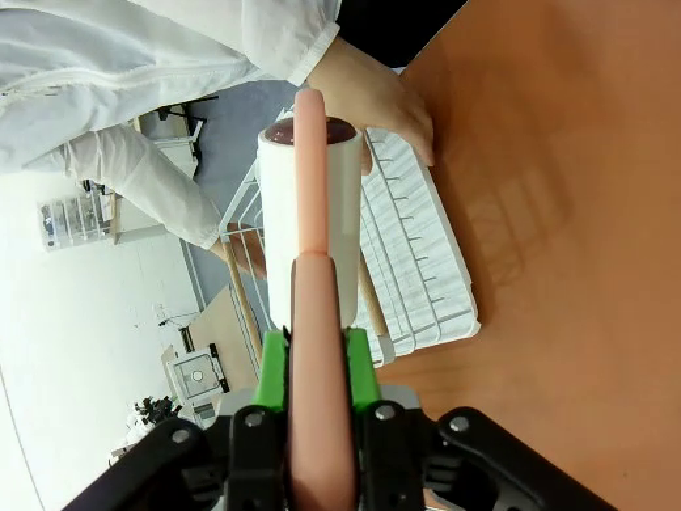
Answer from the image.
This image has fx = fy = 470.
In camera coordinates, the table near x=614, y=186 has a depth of 36 cm.
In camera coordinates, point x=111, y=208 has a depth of 461 cm.
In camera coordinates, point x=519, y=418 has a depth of 50 cm.
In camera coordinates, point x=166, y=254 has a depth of 535 cm.
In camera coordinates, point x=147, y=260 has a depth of 523 cm.
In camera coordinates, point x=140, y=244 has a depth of 524 cm.
